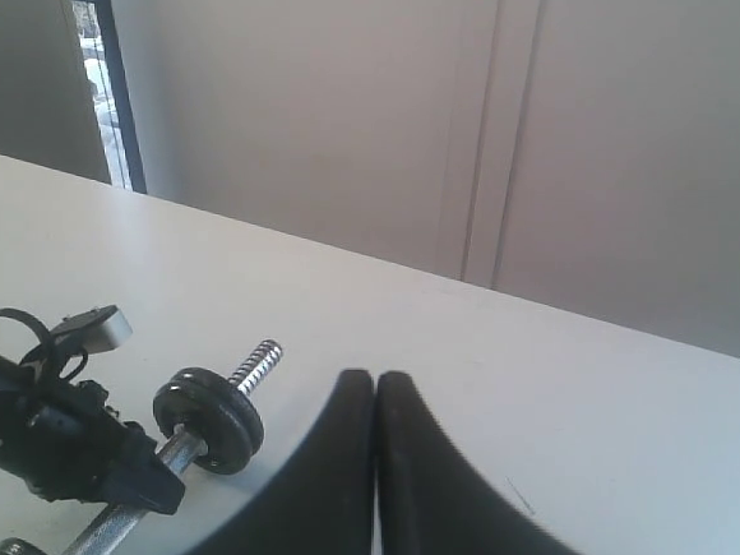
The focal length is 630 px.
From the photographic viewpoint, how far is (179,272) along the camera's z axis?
75.2cm

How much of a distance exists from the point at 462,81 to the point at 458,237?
0.291 m

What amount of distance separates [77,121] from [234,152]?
16.05 inches

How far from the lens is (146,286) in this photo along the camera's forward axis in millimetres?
730

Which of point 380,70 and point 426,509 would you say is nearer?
point 426,509

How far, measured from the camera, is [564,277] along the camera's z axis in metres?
1.075

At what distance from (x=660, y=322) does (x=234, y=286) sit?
699mm

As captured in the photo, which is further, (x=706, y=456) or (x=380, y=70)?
(x=380, y=70)

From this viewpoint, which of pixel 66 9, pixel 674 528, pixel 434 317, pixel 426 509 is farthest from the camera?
pixel 66 9

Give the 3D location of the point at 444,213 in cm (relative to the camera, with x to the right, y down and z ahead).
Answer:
(13.5, -11.5, 112.8)

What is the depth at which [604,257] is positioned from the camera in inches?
39.99

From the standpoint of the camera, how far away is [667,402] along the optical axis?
61.3cm

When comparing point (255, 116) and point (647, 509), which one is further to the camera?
point (255, 116)

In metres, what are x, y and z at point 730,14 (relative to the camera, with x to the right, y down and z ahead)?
(0.437, -0.319, 0.752)

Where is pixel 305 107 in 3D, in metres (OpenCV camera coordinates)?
(-0.119, -0.314, 1.150)

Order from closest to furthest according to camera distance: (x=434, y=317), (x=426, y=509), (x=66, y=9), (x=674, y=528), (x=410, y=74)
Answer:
(x=426, y=509) < (x=674, y=528) < (x=434, y=317) < (x=410, y=74) < (x=66, y=9)

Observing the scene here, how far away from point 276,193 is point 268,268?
57.7 centimetres

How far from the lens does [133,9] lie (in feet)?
4.027

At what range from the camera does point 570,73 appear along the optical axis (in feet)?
2.894

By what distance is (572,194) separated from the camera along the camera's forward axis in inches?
38.70

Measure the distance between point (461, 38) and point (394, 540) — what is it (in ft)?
3.132

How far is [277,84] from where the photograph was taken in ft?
3.779

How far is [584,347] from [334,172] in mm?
667
